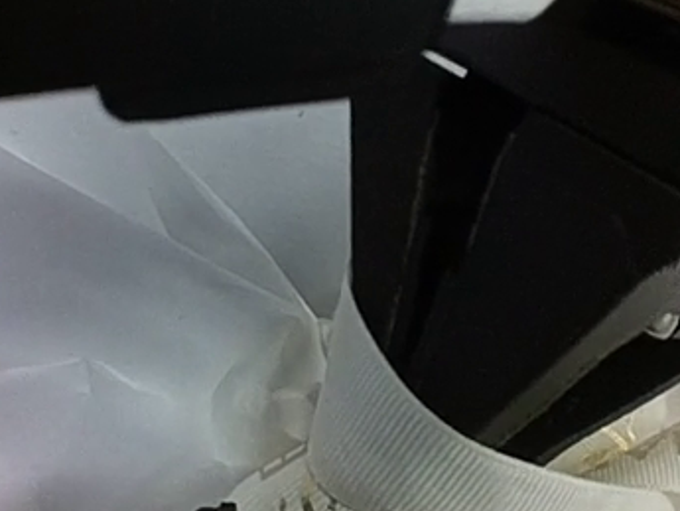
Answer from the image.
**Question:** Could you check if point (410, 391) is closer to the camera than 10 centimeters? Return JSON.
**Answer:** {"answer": true}

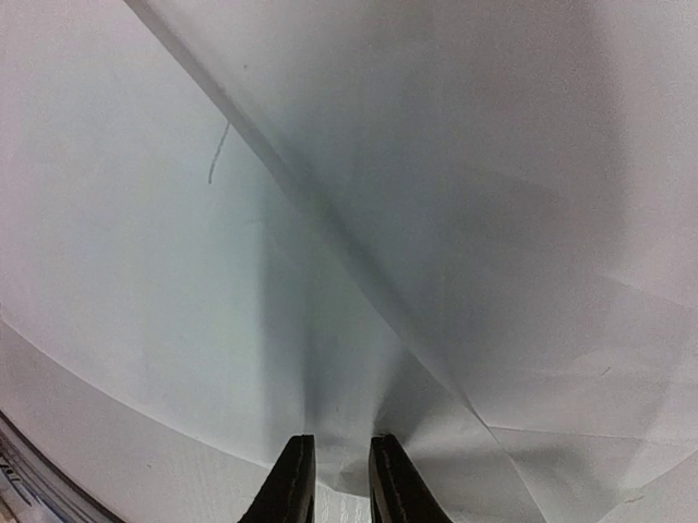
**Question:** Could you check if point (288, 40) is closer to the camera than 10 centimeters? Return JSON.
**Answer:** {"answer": true}

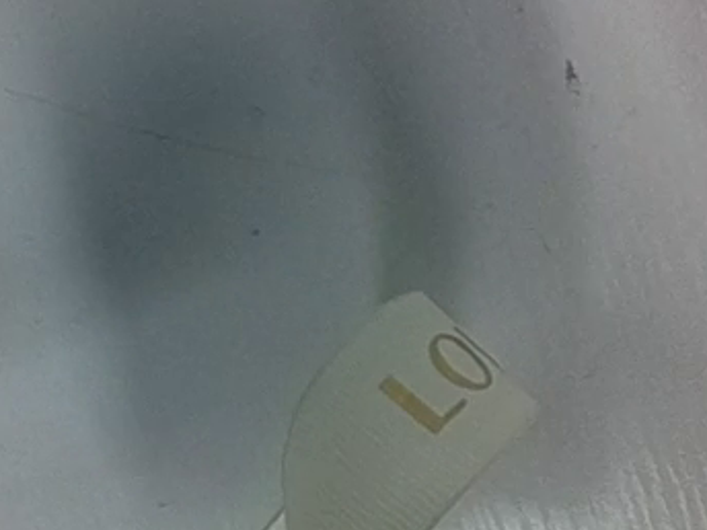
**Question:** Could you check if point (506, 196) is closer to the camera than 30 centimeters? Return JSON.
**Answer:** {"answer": true}

